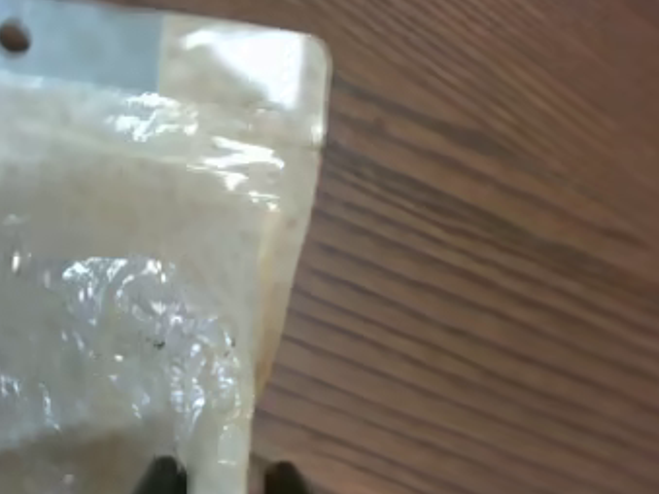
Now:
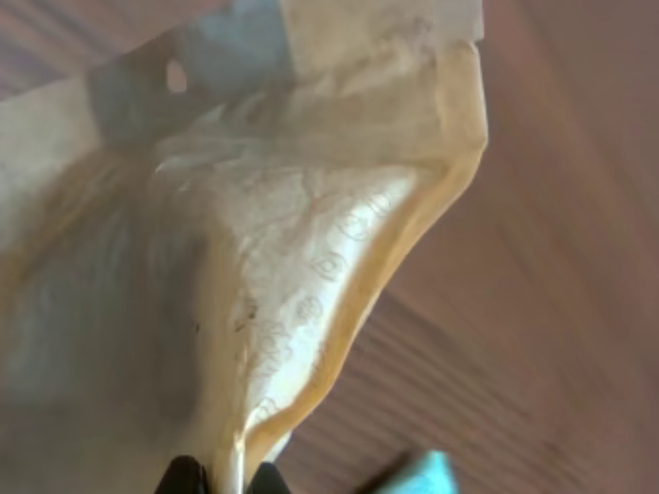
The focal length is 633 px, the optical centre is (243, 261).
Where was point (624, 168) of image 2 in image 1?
out of view
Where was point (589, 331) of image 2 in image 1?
out of view
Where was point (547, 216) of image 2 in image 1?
out of view
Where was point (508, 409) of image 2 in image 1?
out of view
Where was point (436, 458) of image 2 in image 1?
out of view
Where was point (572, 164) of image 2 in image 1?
out of view
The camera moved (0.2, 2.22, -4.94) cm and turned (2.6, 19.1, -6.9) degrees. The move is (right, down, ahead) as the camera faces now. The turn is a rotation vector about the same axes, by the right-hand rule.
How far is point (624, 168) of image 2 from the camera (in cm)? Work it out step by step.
Same point in image 1: out of view, so can't triangulate
Depth ≈ 51.9 cm
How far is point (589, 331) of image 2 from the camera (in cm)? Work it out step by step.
Same point in image 1: out of view, so can't triangulate
Depth ≈ 46.1 cm
